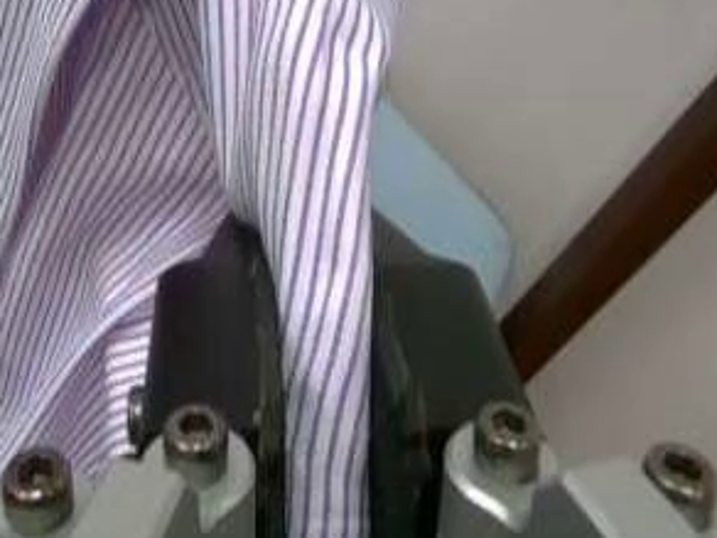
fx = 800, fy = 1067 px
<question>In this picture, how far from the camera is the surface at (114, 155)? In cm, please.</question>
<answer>14.8</answer>
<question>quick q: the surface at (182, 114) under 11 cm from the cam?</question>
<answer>no</answer>
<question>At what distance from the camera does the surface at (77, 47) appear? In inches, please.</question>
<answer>5.5</answer>
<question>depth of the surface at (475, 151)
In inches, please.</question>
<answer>30.9</answer>
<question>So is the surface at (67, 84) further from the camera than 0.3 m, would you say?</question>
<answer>no</answer>
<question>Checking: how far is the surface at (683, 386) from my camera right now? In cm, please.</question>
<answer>81.2</answer>
